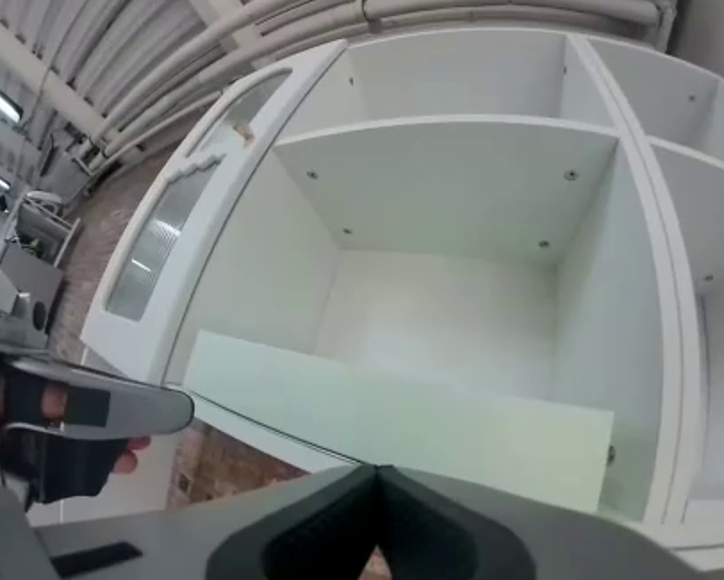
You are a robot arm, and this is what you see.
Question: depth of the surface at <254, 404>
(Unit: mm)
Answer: 182 millimetres.

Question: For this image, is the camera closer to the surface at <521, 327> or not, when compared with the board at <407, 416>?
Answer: No.

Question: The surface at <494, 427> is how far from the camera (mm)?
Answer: 121 millimetres.

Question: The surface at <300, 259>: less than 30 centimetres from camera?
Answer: No.

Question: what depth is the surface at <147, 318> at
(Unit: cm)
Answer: 24.9 centimetres.

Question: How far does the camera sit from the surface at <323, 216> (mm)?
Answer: 455 millimetres.

